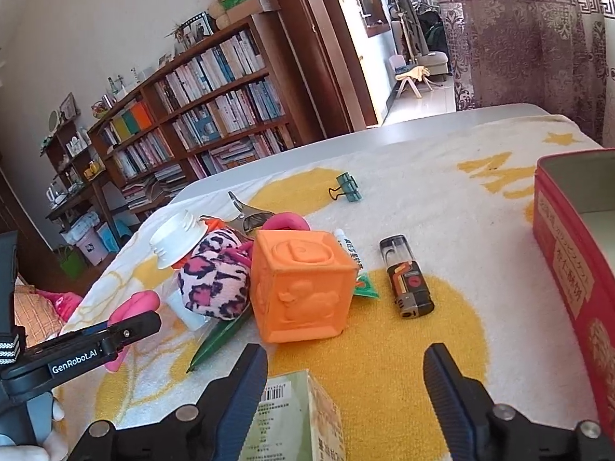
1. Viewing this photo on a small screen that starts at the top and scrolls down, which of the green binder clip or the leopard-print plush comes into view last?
the leopard-print plush
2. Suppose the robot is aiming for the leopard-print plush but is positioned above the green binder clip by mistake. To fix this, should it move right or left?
left
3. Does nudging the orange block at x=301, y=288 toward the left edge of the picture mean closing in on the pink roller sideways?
yes
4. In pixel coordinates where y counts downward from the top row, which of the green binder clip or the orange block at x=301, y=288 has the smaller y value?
the green binder clip
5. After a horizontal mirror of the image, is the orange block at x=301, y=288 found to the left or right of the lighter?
right
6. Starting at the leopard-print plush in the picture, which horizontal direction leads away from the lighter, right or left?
left
